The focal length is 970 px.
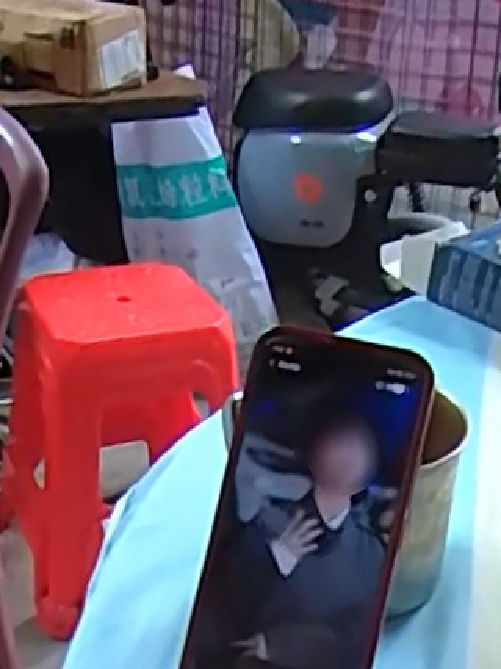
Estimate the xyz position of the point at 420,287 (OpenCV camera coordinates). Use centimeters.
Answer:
(14.0, -3.9, 79.3)

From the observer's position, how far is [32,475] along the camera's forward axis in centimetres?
188.5

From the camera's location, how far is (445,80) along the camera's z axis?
9.187ft

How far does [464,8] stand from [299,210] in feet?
2.499

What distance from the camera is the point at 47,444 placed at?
6.094ft

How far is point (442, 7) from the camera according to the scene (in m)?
2.725

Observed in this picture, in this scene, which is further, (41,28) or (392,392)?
(41,28)

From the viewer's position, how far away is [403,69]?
9.261 feet

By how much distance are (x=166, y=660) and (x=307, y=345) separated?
0.153 m

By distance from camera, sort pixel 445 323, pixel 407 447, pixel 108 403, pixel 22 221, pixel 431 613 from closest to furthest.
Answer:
pixel 407 447 → pixel 431 613 → pixel 445 323 → pixel 22 221 → pixel 108 403

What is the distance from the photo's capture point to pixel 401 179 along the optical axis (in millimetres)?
2407

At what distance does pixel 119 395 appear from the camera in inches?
66.11

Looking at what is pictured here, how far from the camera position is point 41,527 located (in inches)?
74.94

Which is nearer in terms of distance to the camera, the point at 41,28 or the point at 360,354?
the point at 360,354

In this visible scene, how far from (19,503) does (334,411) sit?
5.323 ft

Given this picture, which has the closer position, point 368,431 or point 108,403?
point 368,431

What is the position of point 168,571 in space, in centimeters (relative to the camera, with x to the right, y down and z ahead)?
(-4.1, 11.8, 47.9)

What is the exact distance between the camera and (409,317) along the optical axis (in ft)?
2.558

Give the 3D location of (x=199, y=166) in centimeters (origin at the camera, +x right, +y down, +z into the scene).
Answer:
(-11.7, -39.0, 230.5)

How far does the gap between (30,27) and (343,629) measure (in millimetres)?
1669

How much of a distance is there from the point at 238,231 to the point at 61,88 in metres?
0.640

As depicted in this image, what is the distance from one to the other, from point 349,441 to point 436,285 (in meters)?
0.403

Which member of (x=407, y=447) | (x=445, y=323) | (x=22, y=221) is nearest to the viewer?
(x=407, y=447)
